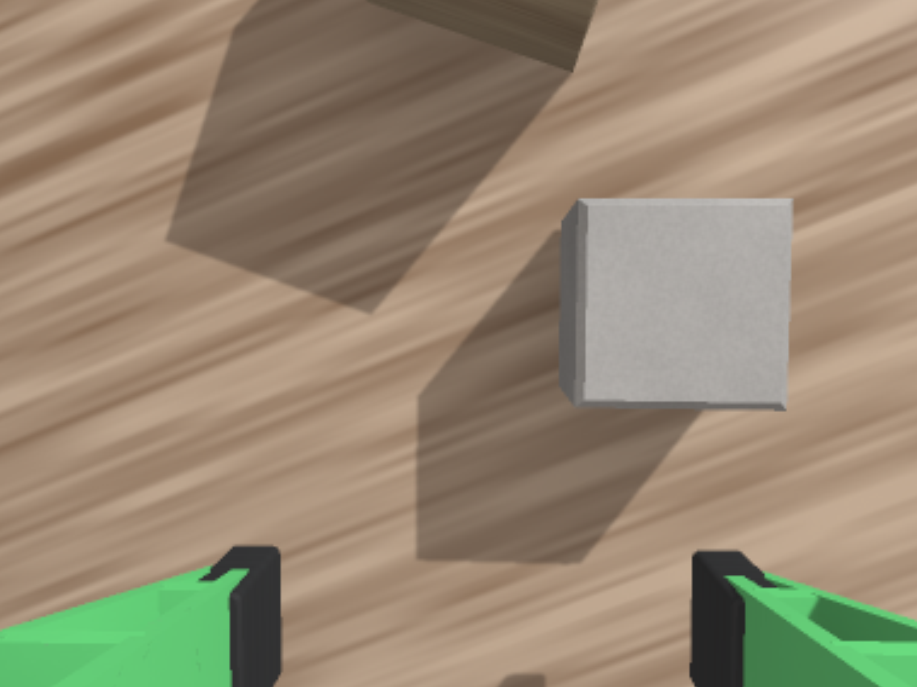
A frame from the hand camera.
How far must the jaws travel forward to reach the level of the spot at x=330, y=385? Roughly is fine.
about 3 centimetres
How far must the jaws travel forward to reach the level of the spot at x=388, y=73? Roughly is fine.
about 3 centimetres
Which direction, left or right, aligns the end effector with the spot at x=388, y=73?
left
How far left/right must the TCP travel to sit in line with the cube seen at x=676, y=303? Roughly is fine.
right by 3 centimetres
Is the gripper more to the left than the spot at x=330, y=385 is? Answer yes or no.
no
